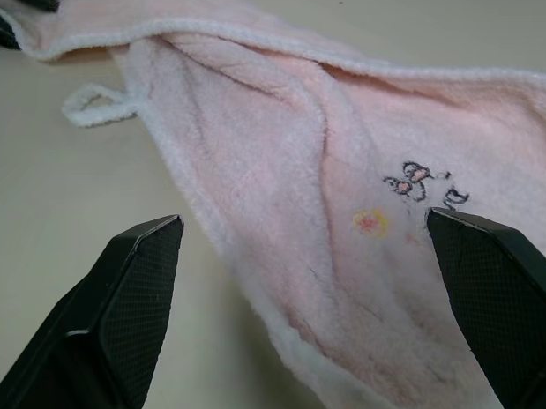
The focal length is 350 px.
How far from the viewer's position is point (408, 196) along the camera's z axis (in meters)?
0.16

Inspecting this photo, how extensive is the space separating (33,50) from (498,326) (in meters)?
0.28

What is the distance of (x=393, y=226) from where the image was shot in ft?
0.49

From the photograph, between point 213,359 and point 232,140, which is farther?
point 232,140

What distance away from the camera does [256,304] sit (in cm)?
13.0

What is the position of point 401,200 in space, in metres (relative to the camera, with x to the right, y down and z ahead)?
(0.059, -0.002, 0.158)

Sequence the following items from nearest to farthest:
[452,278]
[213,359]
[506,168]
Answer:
[452,278], [213,359], [506,168]

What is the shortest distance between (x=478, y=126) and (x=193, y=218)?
15.9cm

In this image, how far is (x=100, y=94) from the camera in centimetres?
19.8

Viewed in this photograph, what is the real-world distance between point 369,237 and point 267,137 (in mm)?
71

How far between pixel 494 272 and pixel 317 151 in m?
0.11

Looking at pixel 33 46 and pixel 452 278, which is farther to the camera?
pixel 33 46

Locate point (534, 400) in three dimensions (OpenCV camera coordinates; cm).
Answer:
(4.6, 3.5, 6.1)

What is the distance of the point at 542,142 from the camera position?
181 mm

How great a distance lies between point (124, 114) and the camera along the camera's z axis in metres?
0.19

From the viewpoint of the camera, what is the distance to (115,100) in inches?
7.66

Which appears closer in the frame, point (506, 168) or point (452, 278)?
point (452, 278)

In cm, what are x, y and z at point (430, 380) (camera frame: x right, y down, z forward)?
(5.1, 5.7, 11.1)

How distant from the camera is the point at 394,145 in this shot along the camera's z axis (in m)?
0.18

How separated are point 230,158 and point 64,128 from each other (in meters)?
0.10

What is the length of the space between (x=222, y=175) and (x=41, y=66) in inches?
6.29

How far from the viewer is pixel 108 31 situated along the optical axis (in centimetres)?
21.5

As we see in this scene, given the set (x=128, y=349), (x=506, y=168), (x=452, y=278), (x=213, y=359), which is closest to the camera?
(x=128, y=349)
